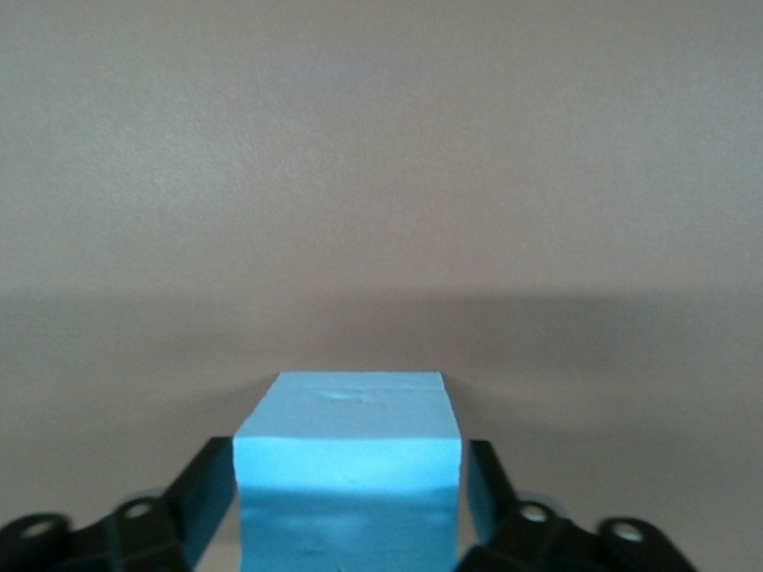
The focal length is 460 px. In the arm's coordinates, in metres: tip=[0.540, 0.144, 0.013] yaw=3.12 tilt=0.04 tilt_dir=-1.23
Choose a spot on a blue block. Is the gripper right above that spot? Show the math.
Blue block: at (348, 471)
Going straight down, the gripper lands at: (354, 455)
Error right in the picture: about 0.003 m
Error up in the picture: about 0.017 m (measured parallel to the ground, though from here the point appears below the landing spot)
Picture right, in the arm's axes = (cos(yaw), sin(yaw)) = (cos(3.12), sin(3.12)) = (-1.000, 0.022)
Picture up, in the arm's axes = (-sin(yaw), cos(yaw)) = (-0.022, -1.000)
Move = error right * picture right + error up * picture up = 0.003 * (-1.000, 0.022) + 0.017 * (-0.022, -1.000) = (-0.003, -0.017) m
New position = tip + move = (0.540, 0.144) + (-0.003, -0.017) = (0.537, 0.127) m
Distance to move = sqrt((-0.003)^2 + (-0.017)^2) = 0.017 m
Lined up (within 0.02 m)? 0.017 < 0.02, so yes
